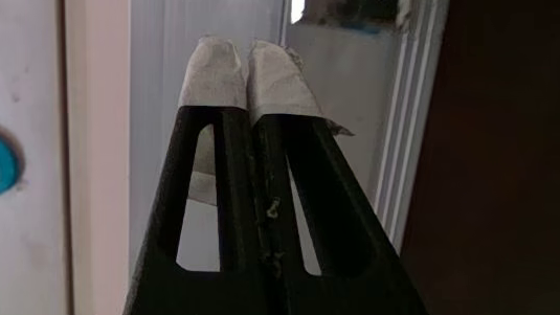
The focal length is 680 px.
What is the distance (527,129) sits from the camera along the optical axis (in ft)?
1.080

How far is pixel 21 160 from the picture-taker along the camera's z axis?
44.0 cm

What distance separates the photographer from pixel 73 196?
0.450 m

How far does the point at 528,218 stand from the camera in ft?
1.132

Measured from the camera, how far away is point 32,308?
0.494 metres

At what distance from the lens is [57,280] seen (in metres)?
0.482

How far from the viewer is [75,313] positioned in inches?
19.69

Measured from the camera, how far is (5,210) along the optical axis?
1.504ft
